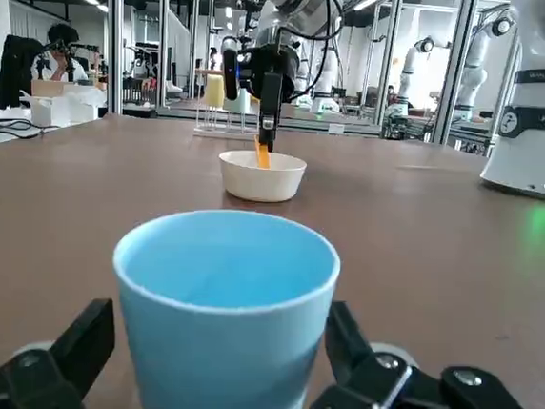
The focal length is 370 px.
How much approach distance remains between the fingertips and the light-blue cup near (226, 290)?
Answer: 0.009 m.
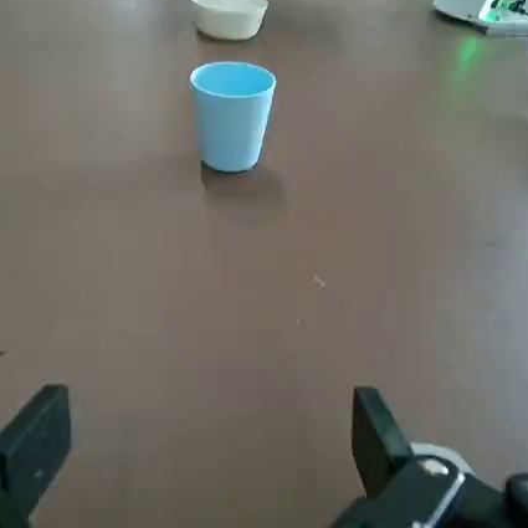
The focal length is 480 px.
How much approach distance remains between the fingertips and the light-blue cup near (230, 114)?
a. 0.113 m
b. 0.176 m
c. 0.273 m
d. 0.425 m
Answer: c. 0.273 m
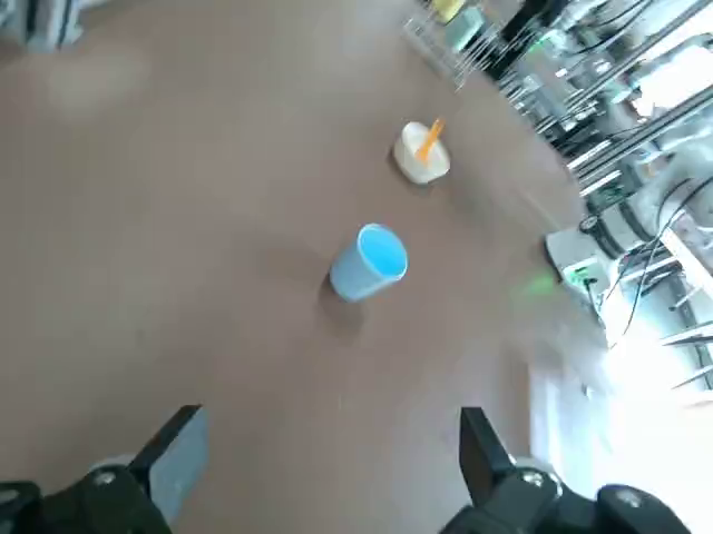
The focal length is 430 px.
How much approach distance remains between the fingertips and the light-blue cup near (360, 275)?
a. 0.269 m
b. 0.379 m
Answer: b. 0.379 m
